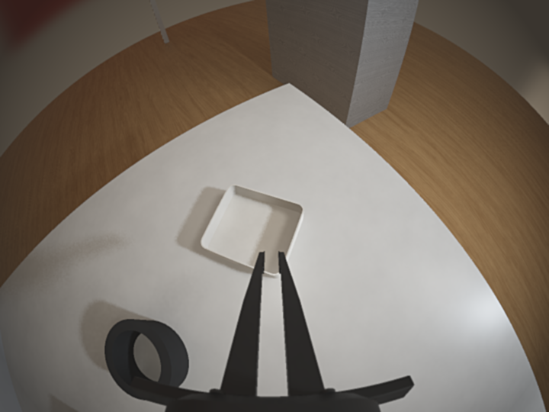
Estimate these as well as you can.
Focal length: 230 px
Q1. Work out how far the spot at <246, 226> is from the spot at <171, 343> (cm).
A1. 18

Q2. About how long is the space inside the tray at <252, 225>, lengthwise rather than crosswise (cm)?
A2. 11

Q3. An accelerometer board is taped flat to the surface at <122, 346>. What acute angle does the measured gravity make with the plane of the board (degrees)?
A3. 0

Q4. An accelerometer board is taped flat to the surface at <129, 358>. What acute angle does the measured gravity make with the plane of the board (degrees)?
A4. 0

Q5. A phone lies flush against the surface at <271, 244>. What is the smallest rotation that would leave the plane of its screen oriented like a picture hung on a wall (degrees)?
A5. 90

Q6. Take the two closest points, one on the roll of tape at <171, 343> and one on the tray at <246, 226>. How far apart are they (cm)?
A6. 12

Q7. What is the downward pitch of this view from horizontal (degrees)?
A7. 63

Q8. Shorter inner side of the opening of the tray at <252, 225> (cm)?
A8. 9

